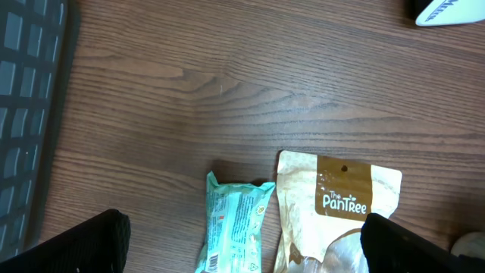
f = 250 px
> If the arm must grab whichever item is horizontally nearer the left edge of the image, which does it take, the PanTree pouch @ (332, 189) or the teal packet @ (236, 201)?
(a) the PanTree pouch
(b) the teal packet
(b) the teal packet
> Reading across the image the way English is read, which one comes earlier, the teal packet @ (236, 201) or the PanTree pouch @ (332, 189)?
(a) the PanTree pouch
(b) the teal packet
(b) the teal packet
